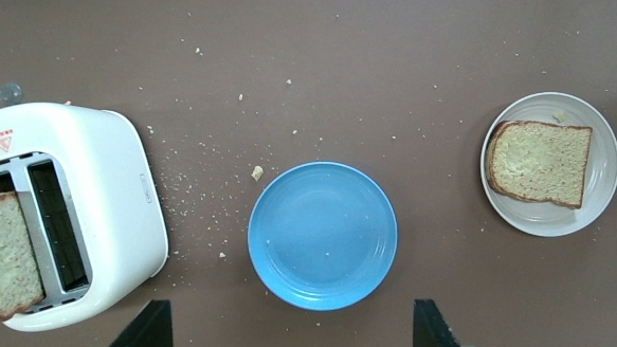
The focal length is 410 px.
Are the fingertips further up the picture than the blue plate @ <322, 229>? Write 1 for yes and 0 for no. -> 0
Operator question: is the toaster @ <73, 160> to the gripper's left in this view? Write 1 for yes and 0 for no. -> 1
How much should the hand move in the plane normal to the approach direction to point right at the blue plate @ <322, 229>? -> 1.3 cm right, 7.5 cm down
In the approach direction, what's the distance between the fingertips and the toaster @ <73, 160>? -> roughly 23.2 cm
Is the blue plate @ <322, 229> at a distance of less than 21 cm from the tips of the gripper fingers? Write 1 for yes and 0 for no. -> 0
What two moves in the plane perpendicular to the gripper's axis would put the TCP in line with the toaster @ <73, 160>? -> 22.8 cm left, 3.6 cm up
